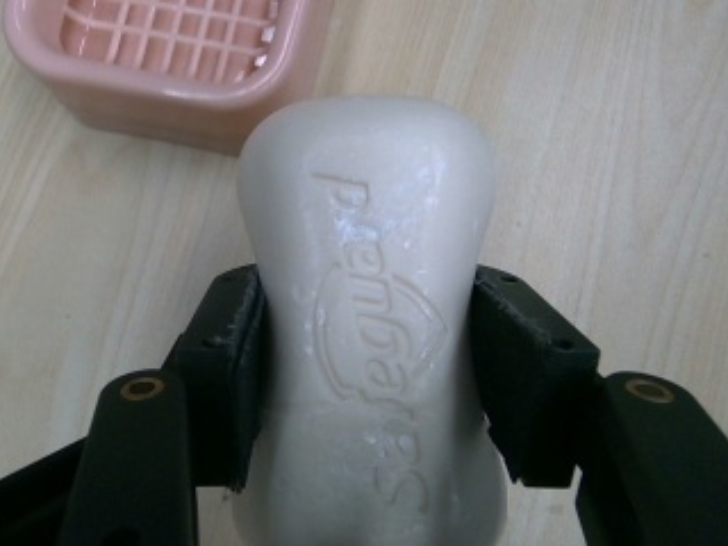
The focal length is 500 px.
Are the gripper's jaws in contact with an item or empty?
In contact with an item
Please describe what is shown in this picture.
The picture shows a white Safeguard soap bar between two black gripper jaws above a light wood-grain surface, with part of a pink dish with a grid-patterned interior behind it.
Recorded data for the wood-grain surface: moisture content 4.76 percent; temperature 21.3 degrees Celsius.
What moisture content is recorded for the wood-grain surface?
The recorded moisture content of the wood-grain surface is 4.76 percent.
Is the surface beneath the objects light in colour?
Yes, it is light.
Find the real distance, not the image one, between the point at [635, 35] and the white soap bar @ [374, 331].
6.3 in
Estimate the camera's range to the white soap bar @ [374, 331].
3.0 in
